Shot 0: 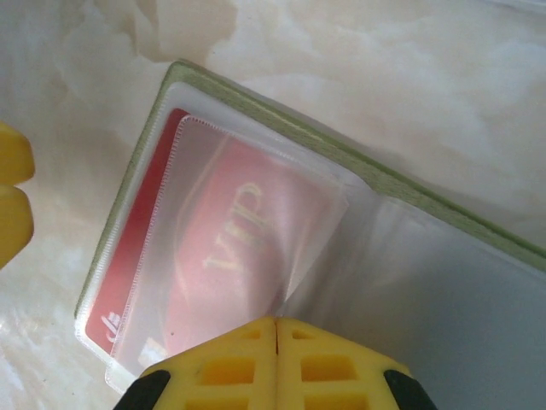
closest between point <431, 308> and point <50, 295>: point <431, 308>
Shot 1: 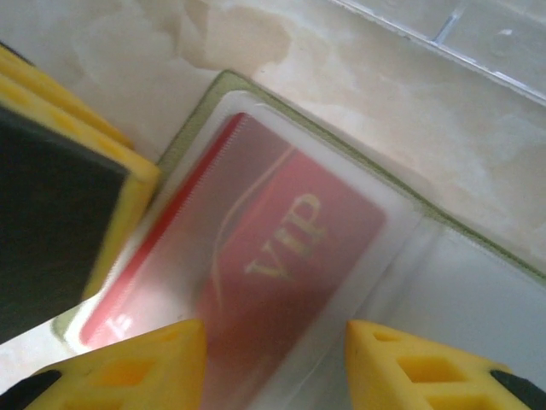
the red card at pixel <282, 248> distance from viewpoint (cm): 10.6
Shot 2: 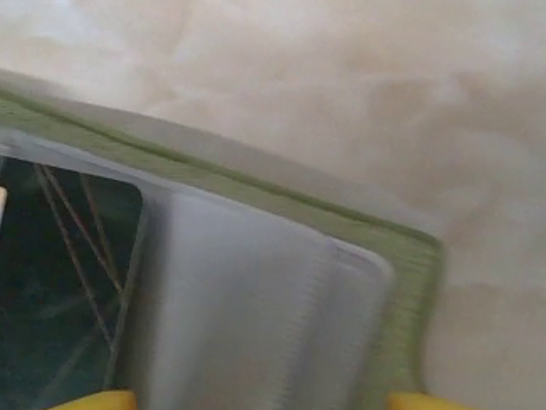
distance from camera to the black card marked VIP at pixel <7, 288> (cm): 10.3
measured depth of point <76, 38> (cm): 11.7
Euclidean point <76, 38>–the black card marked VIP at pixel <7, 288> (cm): 4.6
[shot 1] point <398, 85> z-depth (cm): 10.7
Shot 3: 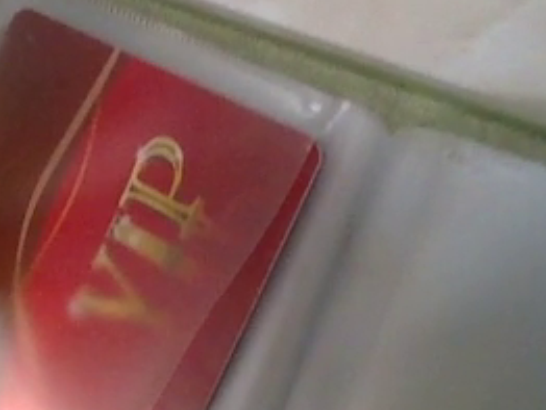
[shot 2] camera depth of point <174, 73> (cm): 11.4
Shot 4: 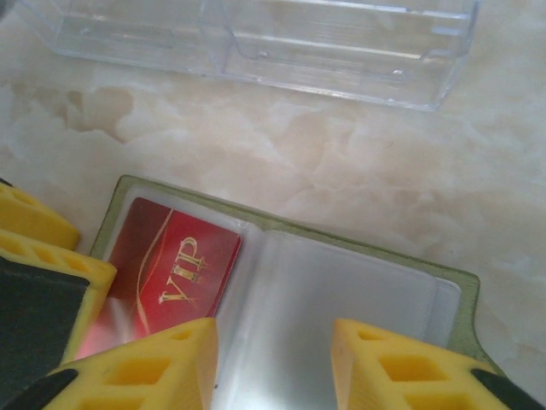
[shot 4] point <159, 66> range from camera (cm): 16.7
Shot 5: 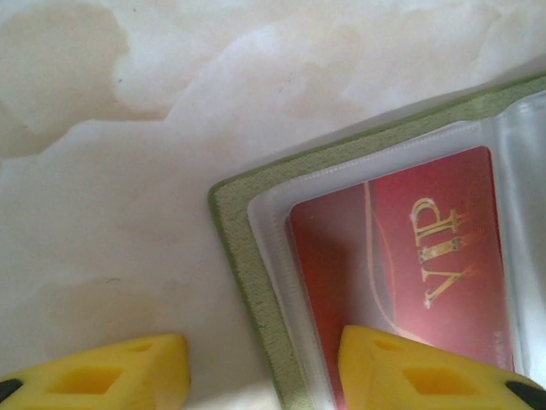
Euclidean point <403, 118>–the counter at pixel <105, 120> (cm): 7.3
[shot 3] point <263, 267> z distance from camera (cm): 11.0
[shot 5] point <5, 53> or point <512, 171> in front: point <5, 53>
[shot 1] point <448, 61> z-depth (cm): 10.6
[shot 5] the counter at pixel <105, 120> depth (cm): 7.7
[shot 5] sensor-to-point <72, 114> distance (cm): 7.5
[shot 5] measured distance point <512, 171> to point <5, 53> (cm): 12.9
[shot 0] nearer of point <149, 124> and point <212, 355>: point <212, 355>
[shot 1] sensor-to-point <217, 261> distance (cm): 10.7
